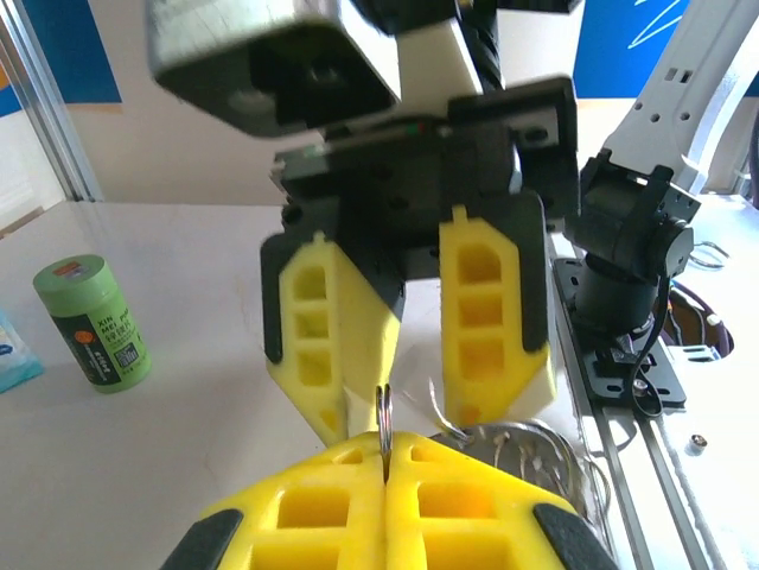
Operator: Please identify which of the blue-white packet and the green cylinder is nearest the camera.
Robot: the green cylinder
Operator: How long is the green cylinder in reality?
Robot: 11.5cm
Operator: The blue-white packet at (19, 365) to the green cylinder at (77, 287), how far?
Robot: 14.4cm
